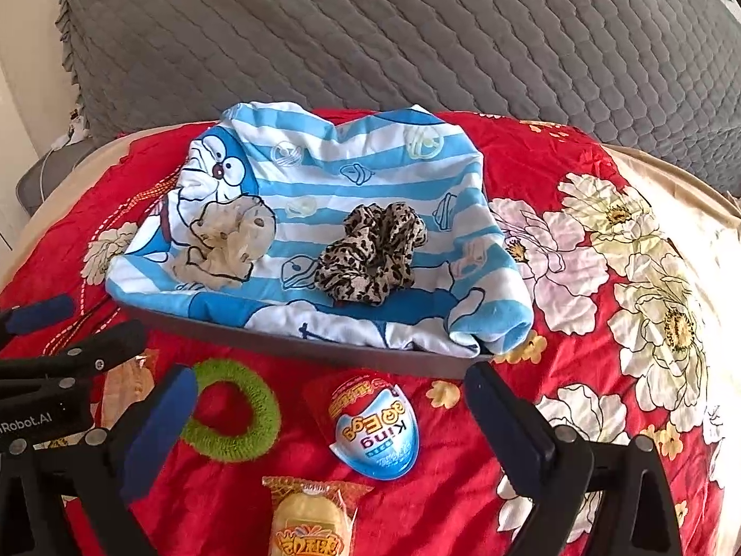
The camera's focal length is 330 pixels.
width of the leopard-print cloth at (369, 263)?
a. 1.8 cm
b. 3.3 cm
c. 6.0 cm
c

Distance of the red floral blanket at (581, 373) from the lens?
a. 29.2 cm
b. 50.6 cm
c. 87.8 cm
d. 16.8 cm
d

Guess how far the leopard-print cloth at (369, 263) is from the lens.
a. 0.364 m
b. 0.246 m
b

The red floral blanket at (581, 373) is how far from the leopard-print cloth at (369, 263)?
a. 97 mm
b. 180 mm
b

